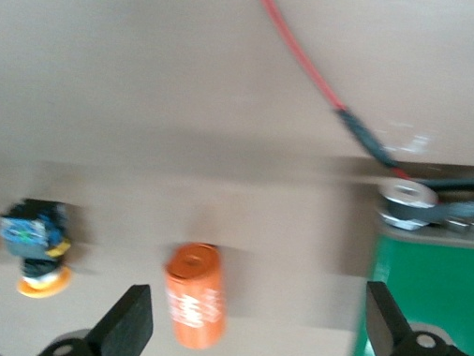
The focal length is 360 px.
<question>Fingertips: closer than 8 cm to the orange cylinder located at column 194, row 274? (yes/no)</question>
<answer>No.</answer>
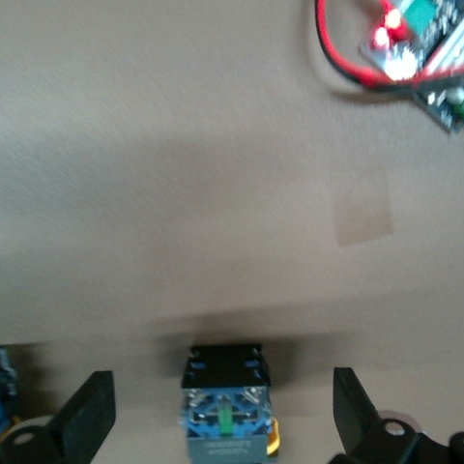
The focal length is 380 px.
<question>Fingertips: closer than 20 cm to the small circuit board located at column 421, row 36? (yes/no)</question>
<answer>Yes.</answer>
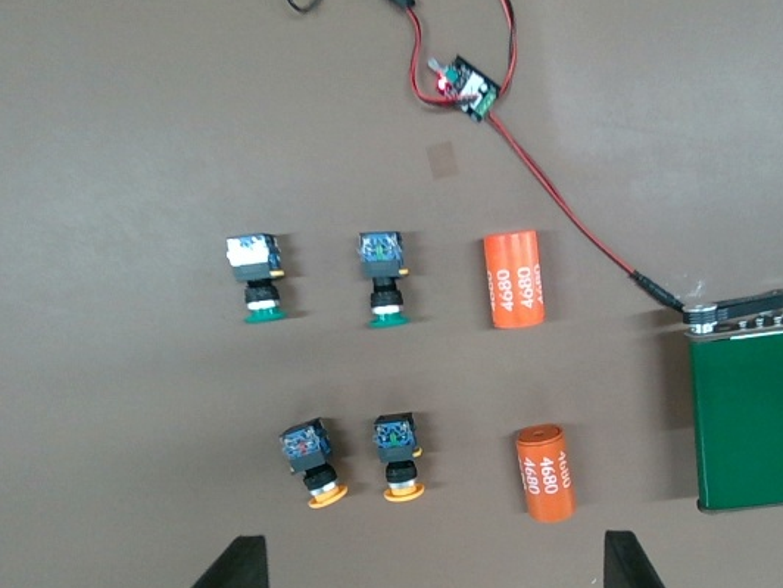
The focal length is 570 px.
<question>Fingertips: closer than 20 cm to the orange cylinder located at column 540, row 453? (yes/no)</question>
<answer>No.</answer>
